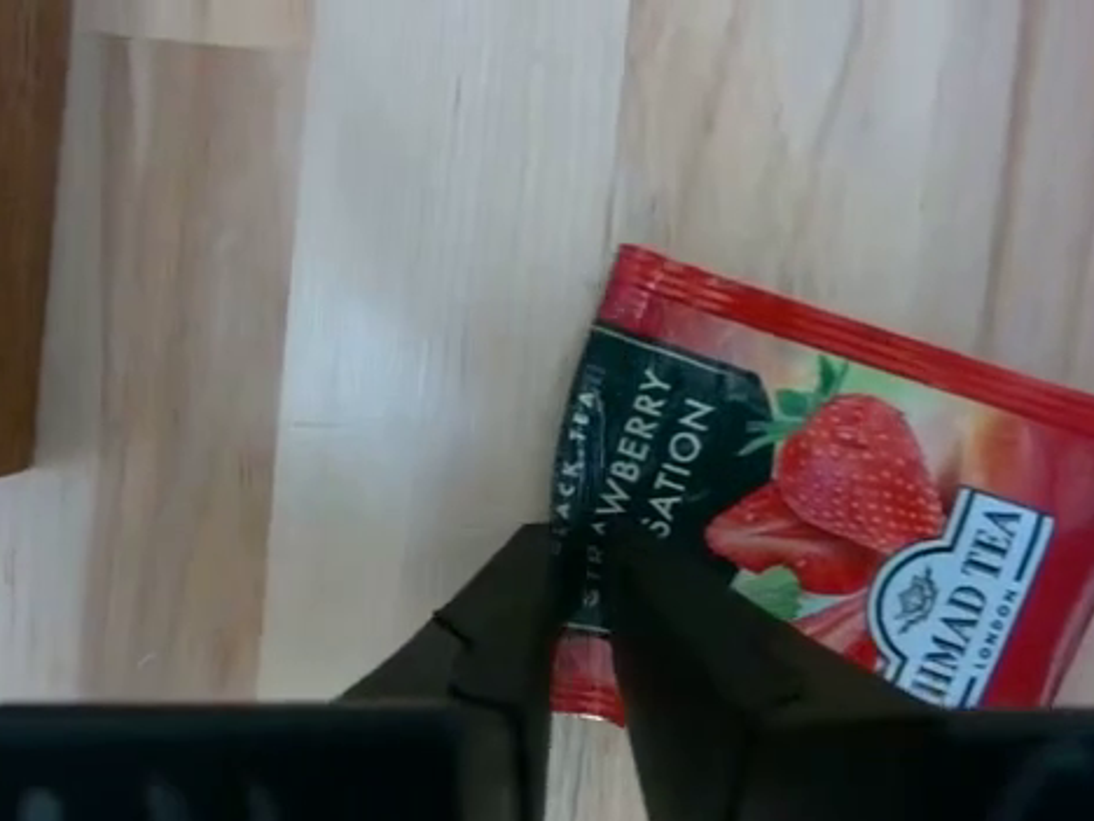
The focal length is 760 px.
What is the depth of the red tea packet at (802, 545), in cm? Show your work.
Actual size ≈ 6.6 cm
Endpoints: (556, 466), (1081, 635)
Apparent size = sqrt((1081 - 556)^2 + (635 - 466)^2) = 552 px
Distance = focal length * actual size / apparent size = 760 * 6.6 / 552 = 9.1 cm
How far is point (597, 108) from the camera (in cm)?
9.0
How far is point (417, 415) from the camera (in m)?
0.10
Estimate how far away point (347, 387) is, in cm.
9.4
